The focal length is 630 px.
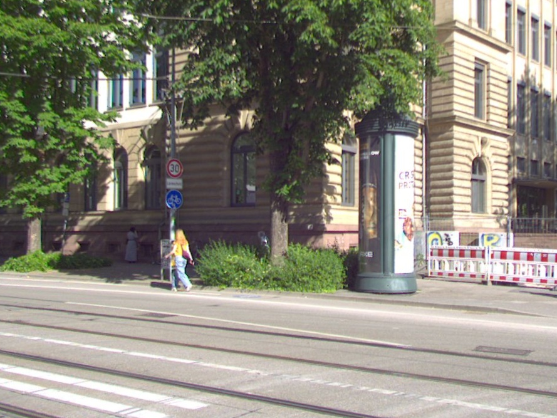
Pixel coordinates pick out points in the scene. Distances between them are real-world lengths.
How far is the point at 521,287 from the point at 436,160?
43.0ft

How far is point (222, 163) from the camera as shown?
26.2 metres

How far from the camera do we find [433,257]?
1995cm

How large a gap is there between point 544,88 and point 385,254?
28.1 m

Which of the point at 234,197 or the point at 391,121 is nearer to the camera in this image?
the point at 391,121

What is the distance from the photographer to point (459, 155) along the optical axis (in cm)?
2995

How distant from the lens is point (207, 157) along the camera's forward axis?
26.6 metres

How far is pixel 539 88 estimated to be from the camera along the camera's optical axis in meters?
37.6

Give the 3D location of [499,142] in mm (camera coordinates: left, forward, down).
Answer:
(-11794, 32810, -3434)

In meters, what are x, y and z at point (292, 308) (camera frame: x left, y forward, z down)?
(-0.32, 13.39, 2.08)

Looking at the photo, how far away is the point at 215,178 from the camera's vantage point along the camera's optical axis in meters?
26.3

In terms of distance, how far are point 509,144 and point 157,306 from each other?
89.0 feet

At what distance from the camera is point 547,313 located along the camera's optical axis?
40.9 ft

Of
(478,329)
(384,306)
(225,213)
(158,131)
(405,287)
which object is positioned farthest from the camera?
(158,131)

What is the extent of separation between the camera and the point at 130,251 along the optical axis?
94.1 ft

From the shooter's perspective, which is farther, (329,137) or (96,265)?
(96,265)

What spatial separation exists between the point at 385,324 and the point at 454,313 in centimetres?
278

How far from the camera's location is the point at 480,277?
61.0 ft

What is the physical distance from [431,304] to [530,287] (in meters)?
5.91

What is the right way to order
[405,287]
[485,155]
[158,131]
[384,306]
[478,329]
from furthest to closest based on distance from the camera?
1. [485,155]
2. [158,131]
3. [405,287]
4. [384,306]
5. [478,329]

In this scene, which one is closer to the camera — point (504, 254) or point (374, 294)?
point (374, 294)

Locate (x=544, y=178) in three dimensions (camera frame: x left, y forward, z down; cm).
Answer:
(-1653, 3795, -181)

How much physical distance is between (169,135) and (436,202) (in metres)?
13.0
